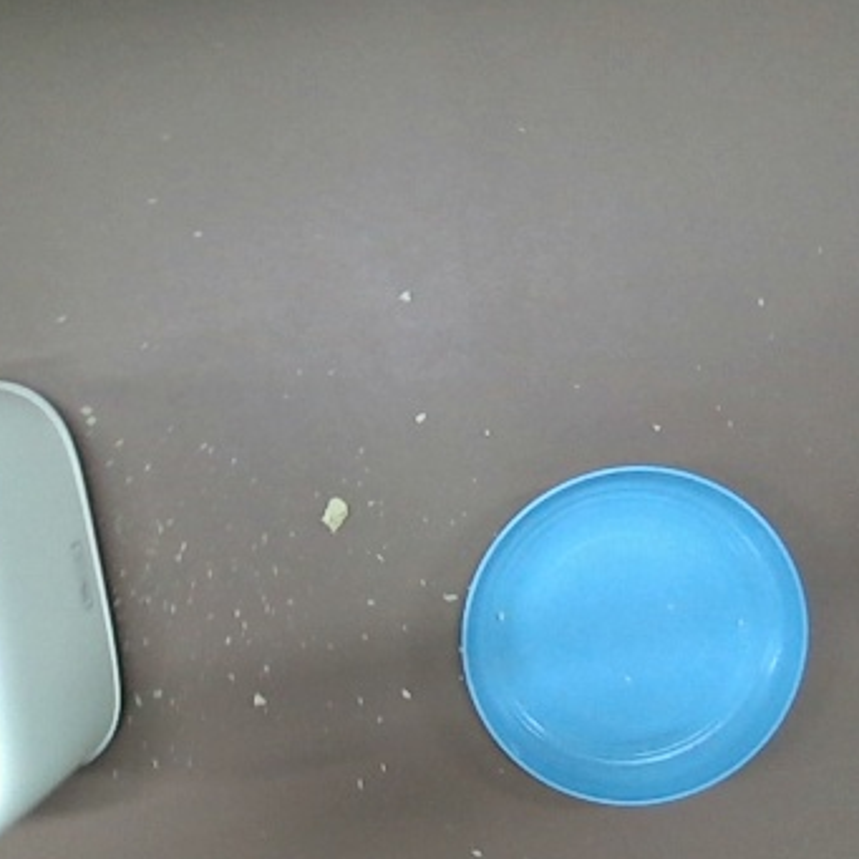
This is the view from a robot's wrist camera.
For the round blue plate, is its width over 10cm?
Answer:
Yes.
What's the camera's distance to the round blue plate? A rough figure will do.
Answer:
About 58cm.
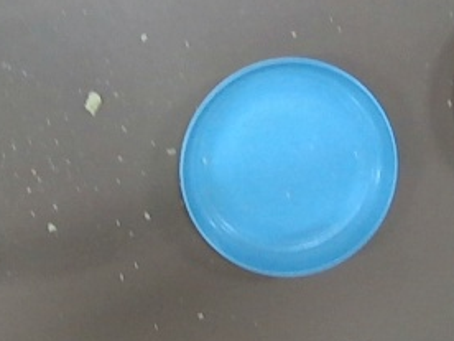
For the blue plate, is its width over 10cm?
Answer:
Yes.
What's the camera's distance to the blue plate? A rough figure will do.
Answer:
About 60cm.
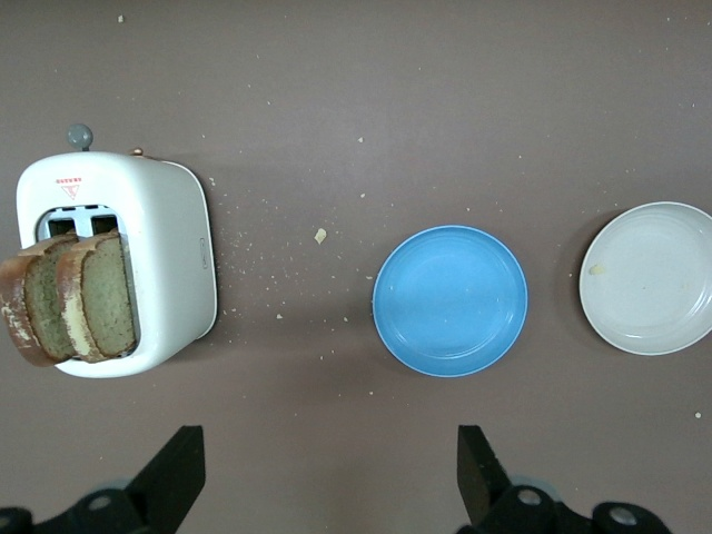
What's the camera's distance to the blue plate? A rough figure will do.
Answer:
About 57cm.
